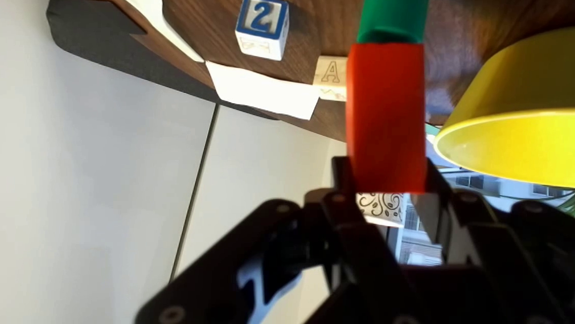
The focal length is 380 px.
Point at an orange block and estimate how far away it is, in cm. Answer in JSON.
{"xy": [386, 110], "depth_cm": 14.7}
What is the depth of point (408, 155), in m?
0.15
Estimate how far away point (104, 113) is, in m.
1.48
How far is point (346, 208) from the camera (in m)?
0.12
